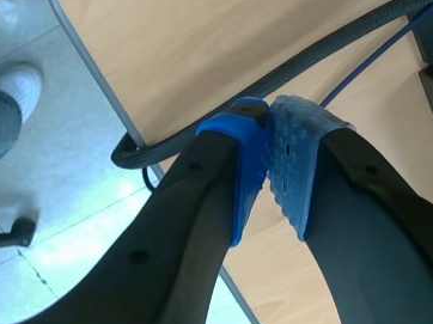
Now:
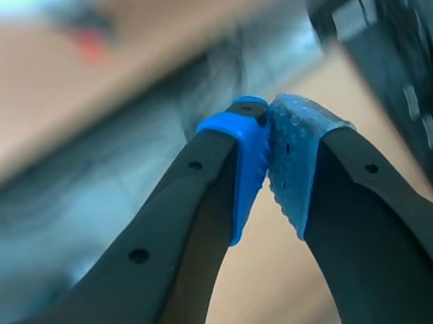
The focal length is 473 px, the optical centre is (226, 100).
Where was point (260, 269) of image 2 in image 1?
[186, 35]
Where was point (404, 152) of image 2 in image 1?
out of view
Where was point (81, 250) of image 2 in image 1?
[9, 56]
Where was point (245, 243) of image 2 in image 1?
[171, 3]
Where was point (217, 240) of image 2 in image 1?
on the gripper
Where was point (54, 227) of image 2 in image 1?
out of view
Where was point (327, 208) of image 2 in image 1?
on the gripper
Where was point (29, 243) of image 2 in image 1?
out of view
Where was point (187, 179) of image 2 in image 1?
on the gripper
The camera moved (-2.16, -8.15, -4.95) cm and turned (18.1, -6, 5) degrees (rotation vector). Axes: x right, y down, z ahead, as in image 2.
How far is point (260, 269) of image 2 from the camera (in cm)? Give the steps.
Same point in image 1: (186, 35)
Lens distortion: small
Without the rotation = (186, 35) rotated by (-18.1, 6, -5) degrees = (237, 187)
Parallax in y = 187 - 269 = -82 px
Pixels from centre = 187 - 100 = 87 px
Depth = (focal length · move down - pixels from centre · move ahead) / parallax = (473 · (-8.15) - 87 · (-4.95)) / (-82) = (-3854.95 - (-430.65)) / (-82) = -3424.3 / (-82) = 41.8 cm
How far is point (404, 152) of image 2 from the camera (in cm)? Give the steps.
Same point in image 1: out of view, so can't triangulate
Depth by eye ≈ 41.5 cm
